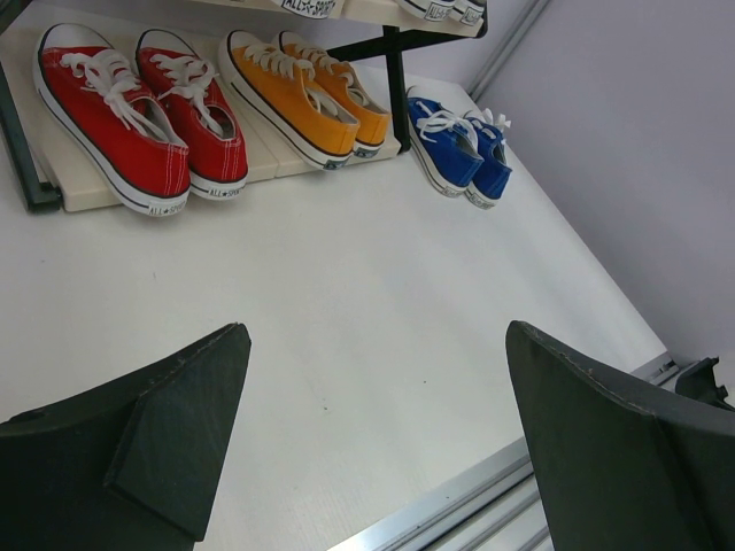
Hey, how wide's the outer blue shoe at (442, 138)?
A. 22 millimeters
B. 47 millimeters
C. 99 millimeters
C
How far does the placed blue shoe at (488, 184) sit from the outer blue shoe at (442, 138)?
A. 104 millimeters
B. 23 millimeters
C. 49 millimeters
A
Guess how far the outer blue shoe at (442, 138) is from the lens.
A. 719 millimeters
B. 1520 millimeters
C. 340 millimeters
A
